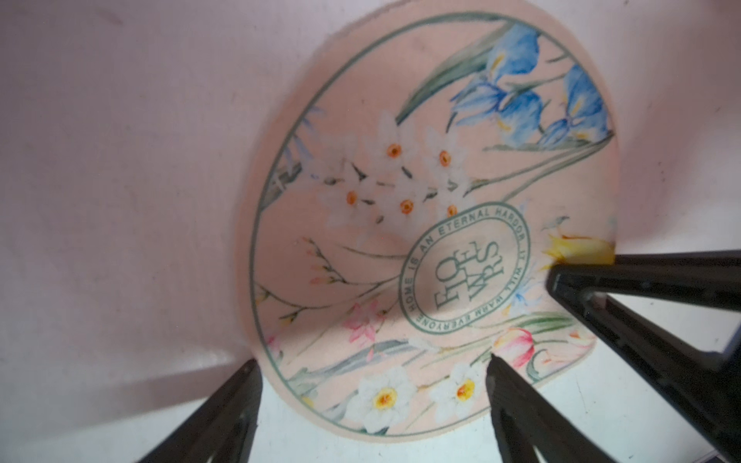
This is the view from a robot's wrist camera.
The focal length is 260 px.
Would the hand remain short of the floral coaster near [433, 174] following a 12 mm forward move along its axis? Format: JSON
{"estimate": true}
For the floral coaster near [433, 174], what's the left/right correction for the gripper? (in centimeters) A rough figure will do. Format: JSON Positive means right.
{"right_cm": 2}
